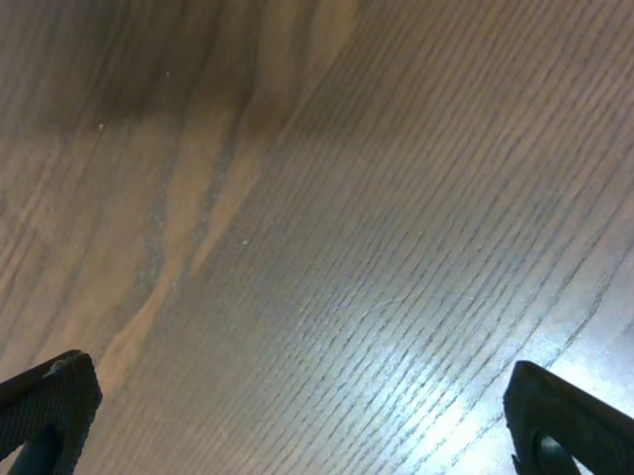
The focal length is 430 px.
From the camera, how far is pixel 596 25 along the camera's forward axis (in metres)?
0.184

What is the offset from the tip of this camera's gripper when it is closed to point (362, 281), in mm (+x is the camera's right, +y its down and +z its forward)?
(26, -13, 112)

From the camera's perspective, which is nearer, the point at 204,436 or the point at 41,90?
the point at 41,90

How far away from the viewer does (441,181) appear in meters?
0.197

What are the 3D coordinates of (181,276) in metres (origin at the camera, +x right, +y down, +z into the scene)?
(-0.067, 0.019, 0.210)

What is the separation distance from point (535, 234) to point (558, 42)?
0.271ft

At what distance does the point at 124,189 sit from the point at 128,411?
0.389 ft

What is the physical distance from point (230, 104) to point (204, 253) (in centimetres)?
7.2

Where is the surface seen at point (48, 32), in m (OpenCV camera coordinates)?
(-0.126, -0.096, 0.193)

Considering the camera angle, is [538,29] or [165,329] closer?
[538,29]

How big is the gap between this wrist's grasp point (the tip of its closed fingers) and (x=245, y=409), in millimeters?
141

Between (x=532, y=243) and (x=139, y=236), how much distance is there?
0.613 ft

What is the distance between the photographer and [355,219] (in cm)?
20.2

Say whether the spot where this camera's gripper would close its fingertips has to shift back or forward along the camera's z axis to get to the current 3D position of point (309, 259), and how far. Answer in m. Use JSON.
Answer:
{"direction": "forward", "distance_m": 0.111}

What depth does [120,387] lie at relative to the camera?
22.2cm

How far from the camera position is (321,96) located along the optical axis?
0.633 ft

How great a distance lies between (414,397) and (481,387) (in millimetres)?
33

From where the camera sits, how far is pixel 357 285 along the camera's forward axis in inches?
8.16

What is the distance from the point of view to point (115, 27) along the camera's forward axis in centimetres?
19.1

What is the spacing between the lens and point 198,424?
0.733ft

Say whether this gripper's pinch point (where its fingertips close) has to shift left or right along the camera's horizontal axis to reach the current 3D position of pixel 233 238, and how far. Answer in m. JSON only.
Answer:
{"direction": "left", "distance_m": 0.036}

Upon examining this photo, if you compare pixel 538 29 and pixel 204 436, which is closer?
pixel 538 29

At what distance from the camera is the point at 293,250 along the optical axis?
0.675ft

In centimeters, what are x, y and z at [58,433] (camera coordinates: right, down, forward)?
(-5.0, 3.8, 8.0)

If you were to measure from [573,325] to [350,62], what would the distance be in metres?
0.160
